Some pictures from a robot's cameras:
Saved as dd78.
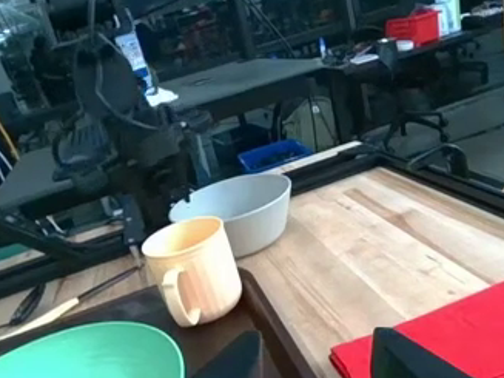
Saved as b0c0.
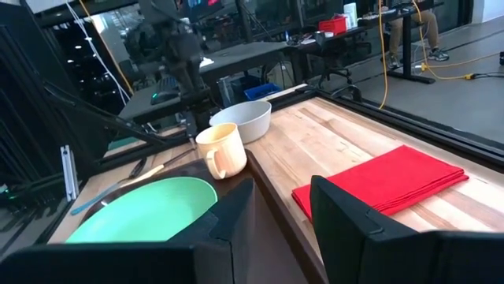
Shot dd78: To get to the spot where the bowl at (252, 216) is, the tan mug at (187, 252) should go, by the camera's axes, 6 cm to the right, 5 cm up and 14 cm forward.
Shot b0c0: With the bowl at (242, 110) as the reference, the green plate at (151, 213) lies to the left in the picture.
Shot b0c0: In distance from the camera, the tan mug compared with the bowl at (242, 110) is closer.
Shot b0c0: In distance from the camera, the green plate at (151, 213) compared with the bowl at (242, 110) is closer.
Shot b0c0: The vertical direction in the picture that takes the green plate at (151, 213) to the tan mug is up.
